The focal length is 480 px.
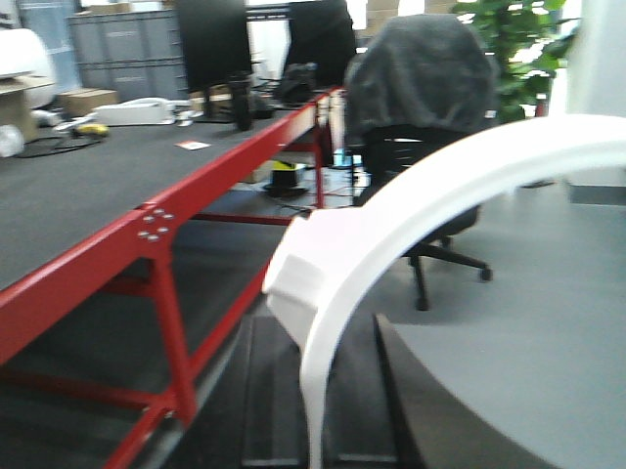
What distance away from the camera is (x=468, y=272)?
6.980ft

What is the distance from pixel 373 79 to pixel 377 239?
2062 mm

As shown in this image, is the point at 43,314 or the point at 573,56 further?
the point at 573,56

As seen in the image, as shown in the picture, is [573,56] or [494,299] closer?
[494,299]

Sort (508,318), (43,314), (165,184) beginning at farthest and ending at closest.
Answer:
(508,318), (165,184), (43,314)

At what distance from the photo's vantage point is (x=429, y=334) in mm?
1771

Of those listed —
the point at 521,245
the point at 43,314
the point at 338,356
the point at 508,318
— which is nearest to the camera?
the point at 338,356

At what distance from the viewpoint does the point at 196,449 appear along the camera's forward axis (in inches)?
2.75

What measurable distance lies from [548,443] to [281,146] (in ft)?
4.210

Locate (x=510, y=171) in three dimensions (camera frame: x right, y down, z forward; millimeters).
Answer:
(33, -8, 80)

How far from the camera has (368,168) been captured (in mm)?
2153

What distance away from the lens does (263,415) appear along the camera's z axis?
78 mm

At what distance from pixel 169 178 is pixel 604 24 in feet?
6.810

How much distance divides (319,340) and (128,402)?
151.8 centimetres

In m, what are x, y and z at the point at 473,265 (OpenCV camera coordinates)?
(0.674, 0.191, 2.037)

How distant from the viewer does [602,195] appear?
255.3 centimetres

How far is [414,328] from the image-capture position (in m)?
1.814

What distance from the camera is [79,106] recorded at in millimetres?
2181

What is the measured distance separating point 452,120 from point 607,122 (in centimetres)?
203.3

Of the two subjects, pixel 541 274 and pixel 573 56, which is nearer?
pixel 541 274

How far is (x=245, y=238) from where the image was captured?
262.8 centimetres

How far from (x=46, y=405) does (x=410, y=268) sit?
1495 millimetres

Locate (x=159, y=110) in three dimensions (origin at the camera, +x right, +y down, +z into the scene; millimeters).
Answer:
(-607, -435, 1946)
